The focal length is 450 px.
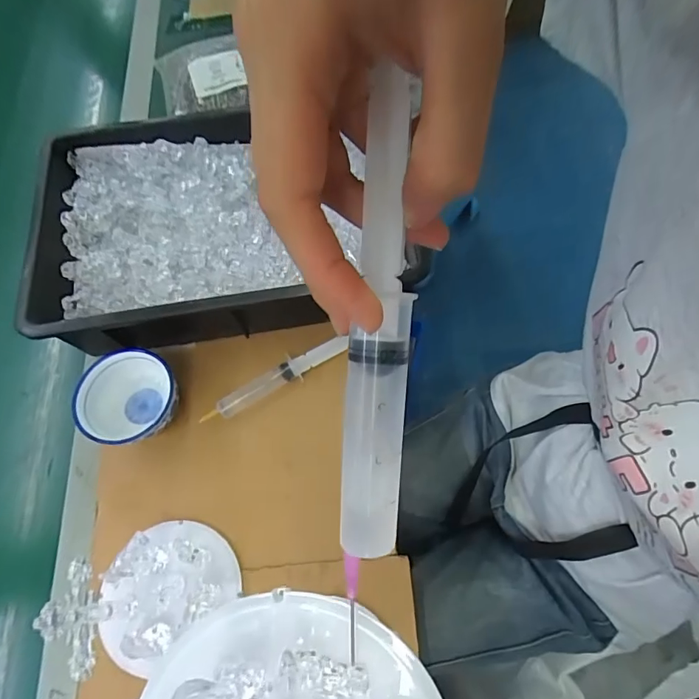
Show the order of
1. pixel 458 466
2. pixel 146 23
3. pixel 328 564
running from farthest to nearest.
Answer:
pixel 146 23 > pixel 458 466 > pixel 328 564

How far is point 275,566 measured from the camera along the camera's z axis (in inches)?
16.99

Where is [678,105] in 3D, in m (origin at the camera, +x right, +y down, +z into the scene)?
(0.173, -0.127, 0.235)

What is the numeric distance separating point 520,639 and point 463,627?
6.4 cm

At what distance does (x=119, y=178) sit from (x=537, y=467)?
0.605 m

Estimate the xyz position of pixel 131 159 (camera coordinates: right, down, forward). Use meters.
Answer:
(-0.266, -0.230, 0.587)

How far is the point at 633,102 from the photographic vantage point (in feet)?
0.877

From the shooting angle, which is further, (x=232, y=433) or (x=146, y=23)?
(x=146, y=23)

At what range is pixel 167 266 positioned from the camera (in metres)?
0.558

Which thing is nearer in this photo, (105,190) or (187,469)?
(187,469)

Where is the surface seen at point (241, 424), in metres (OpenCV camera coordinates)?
(-0.115, 0.082, 0.490)

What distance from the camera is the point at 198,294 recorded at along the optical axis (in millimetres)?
556

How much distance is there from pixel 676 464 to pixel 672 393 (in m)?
0.053

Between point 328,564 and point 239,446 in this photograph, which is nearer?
point 328,564

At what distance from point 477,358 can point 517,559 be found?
0.840 ft

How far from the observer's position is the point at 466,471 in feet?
1.782

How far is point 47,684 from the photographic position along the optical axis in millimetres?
416

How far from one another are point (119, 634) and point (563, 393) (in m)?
0.496

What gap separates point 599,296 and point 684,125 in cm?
13.8

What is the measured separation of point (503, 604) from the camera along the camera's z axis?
0.474 metres

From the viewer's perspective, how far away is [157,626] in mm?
405

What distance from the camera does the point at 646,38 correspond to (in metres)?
0.237

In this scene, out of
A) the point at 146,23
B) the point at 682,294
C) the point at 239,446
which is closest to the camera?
the point at 682,294
